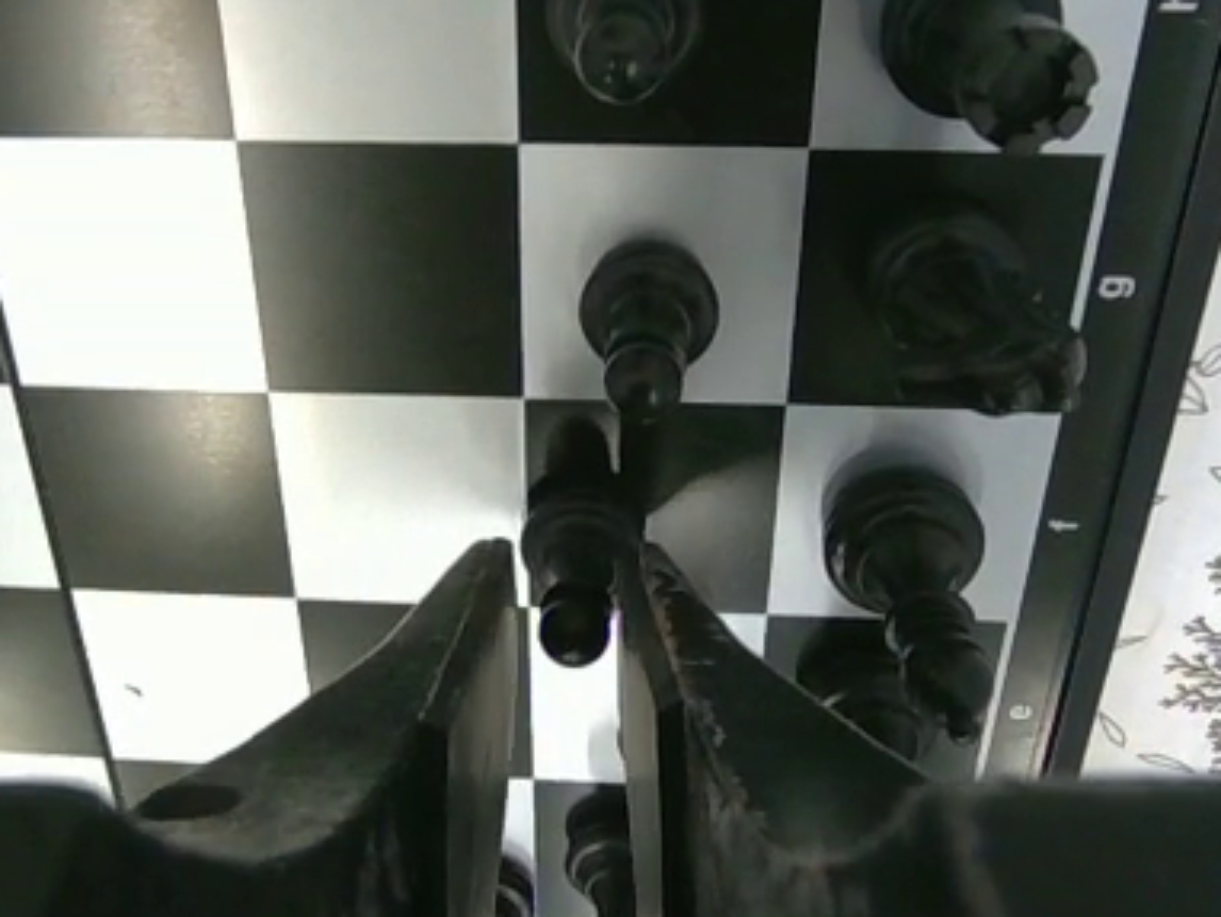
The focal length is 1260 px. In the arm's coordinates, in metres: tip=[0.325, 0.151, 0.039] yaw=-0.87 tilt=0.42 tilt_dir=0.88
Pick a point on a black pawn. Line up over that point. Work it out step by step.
Black pawn: pixel (599, 825)
Going straight down, the gripper lands at: (557, 578)
Offset right in the image ≈ 0.004 m
Offset up in the image ≈ -0.053 m
Image right, in the arm's axes = (cos(yaw), sin(yaw)) = (cos(-0.87), sin(-0.87)) = (0.645, -0.764)
Image up, in the arm's axes = (-sin(yaw), cos(yaw)) = (0.764, 0.645)
Move = offset right × image right + offset up × image up = 0.004 × (0.645, -0.764) + (-0.053) × (0.764, 0.645) = (-0.038, -0.037) m
Target = tip + move = (0.325, 0.151) + (-0.038, -0.037) = (0.287, 0.114) m
Length of the move = √((-0.038)² + (-0.037)²) = 0.053 m
Already lined up (within 0.02 m)? 0.053 ≥ 0.02, so no
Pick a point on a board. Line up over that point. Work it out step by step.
Board: pixel (81, 394)
Going straight down, the gripper lands at: (557, 578)
Offset right in the image ≈ -0.061 m
Offset up in the image ≈ 0.018 m
Image right, in the arm's axes = (cos(yaw), sin(yaw)) = (cos(-0.87), sin(-0.87)) = (0.645, -0.764)
Image up, in the arm's axes = (-sin(yaw), cos(yaw)) = (0.764, 0.645)
Move = offset right × image right + offset up × image up = -0.061 × (0.645, -0.764) + 0.018 × (0.764, 0.645) = (-0.026, 0.058) m
Target = tip + move = (0.325, 0.151) + (-0.026, 0.058) = (0.299, 0.209) m
Length of the move = √((-0.026)² + 0.058²) = 0.064 m
Already lined up (within 0.02 m)? 0.064 ≥ 0.02, so no
